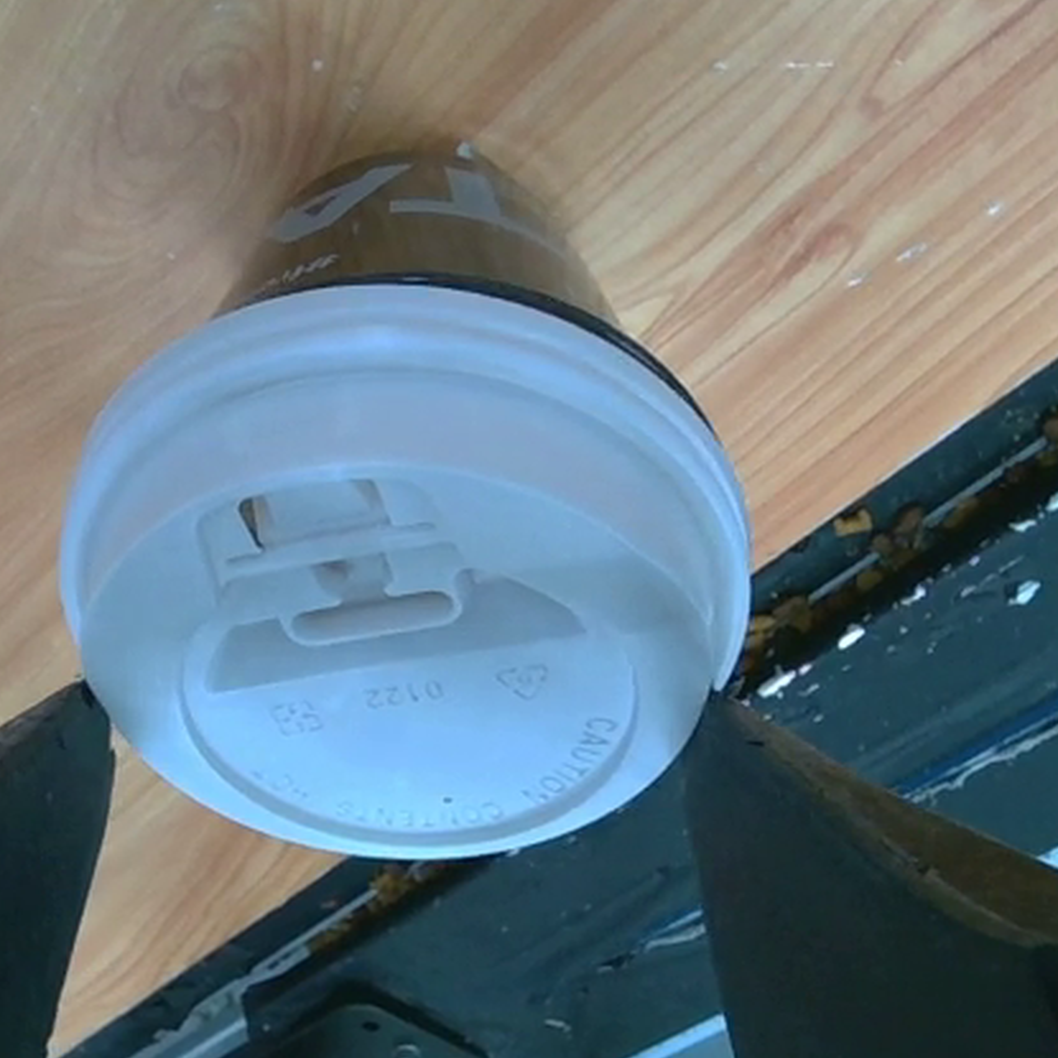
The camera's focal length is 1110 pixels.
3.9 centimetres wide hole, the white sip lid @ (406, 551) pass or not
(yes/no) No
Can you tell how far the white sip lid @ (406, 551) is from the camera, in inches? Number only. 4.8
